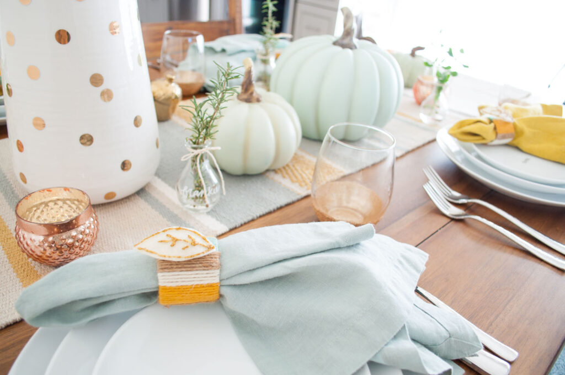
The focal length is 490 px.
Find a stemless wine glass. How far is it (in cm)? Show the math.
Location: (353, 174)
Edge pixels: (344, 220), (365, 124)
Span in the image = sqrt((365 - 344)**2 + (220 - 124)**2) = 98 px
Real span ~ 10.9 cm
Depth = focal length * real span / span in the image = 490 * 10.9 / 98 = 54.5 cm
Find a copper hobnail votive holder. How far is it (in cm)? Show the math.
Location: (56, 225)
Edge pixels: (15, 230), (97, 220)
Span in the image = sqrt((97 - 15)**2 + (230 - 220)**2) = 83 px
Real span ~ 7.5 cm
Depth = focal length * real span / span in the image = 490 * 7.5 / 83 = 44.3 cm
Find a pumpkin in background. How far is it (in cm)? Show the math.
Location: (338, 81)
Edge pixels: (273, 73), (401, 89)
Span in the image = sqrt((401 - 273)**2 + (89 - 73)**2) = 129 px
Real span ~ 19.9 cm
Depth = focal length * real span / span in the image = 490 * 19.9 / 129 = 75.6 cm
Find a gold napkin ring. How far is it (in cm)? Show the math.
Location: (184, 265)
Edge pixels: (160, 231), (208, 301)
Span in the image = sqrt((208 - 160)**2 + (301 - 231)**2) = 85 px
Real span ~ 6.6 cm
Depth = focal length * real span / span in the image = 490 * 6.6 / 85 = 38.0 cm
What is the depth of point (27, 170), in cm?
51.7
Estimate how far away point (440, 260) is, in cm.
53.2
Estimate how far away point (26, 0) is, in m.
0.44
